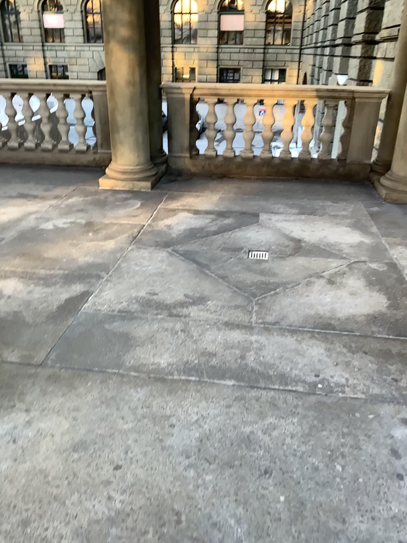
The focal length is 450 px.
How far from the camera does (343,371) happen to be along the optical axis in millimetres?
2109

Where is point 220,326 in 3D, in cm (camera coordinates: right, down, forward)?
(10, 33, 244)

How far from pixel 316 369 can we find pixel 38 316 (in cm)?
152

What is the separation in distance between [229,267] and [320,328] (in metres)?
0.89

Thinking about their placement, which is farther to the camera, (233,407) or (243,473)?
(233,407)

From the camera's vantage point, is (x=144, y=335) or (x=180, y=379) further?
(x=144, y=335)

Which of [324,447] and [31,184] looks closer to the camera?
[324,447]

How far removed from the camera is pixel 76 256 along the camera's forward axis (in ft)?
10.7

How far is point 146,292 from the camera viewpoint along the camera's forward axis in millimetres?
2785

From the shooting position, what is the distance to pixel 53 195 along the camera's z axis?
455 cm

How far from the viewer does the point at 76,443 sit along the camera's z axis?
170cm

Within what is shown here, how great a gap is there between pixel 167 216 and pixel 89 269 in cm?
119

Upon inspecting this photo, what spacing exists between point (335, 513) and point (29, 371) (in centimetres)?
142

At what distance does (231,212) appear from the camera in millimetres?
4203

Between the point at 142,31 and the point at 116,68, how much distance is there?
16.9 inches

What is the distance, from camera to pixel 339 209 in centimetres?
431

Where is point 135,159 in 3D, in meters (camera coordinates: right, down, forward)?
(-0.73, -1.15, 4.88)

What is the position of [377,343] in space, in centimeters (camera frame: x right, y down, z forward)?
(90, 40, 231)

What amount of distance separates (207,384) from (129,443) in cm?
46

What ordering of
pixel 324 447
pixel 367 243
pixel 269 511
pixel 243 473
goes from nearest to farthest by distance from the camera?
1. pixel 269 511
2. pixel 243 473
3. pixel 324 447
4. pixel 367 243

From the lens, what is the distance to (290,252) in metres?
3.38

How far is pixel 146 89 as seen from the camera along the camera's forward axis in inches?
185

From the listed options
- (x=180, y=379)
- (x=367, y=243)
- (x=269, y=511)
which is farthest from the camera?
(x=367, y=243)
